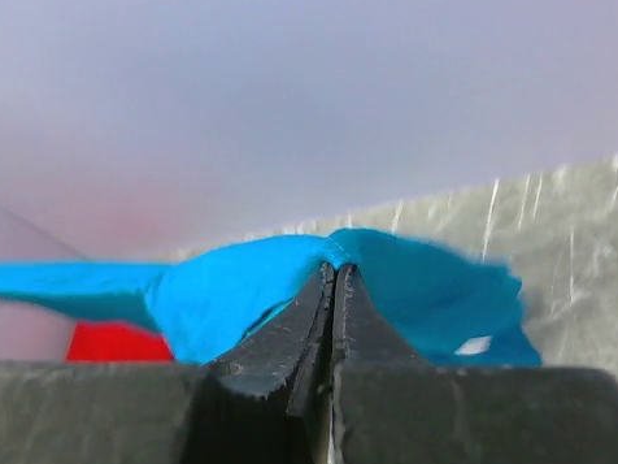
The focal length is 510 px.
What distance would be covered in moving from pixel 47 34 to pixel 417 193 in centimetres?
52.6

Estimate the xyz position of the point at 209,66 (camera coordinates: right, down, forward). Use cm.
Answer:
(-11.7, -19.6, 61.0)

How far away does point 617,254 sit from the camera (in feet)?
1.955

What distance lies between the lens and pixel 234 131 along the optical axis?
27.69 inches

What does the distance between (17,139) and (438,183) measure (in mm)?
620

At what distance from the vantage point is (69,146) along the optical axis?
77.0 centimetres

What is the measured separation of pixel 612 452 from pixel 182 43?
62.3 cm

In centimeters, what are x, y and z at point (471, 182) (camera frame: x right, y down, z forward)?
(24.4, -7.4, 74.4)

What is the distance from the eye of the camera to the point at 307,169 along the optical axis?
2.489 ft

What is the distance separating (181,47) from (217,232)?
0.407 meters

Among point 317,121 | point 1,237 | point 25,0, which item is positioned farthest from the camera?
point 1,237

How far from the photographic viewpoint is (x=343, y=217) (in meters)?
0.844

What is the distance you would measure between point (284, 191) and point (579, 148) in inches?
17.12

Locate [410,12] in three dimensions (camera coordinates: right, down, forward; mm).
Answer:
(106, -229, 515)

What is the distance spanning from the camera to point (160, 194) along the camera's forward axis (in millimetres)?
855

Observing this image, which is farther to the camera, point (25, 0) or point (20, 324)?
point (20, 324)

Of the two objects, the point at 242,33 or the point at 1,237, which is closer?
the point at 242,33

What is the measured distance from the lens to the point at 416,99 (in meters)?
0.617

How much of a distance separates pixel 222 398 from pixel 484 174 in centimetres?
74.0

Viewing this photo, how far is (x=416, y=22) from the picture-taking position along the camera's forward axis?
1.722ft

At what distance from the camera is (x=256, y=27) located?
1.824 feet

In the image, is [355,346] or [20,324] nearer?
[355,346]

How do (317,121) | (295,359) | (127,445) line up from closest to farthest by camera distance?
(127,445) → (295,359) → (317,121)
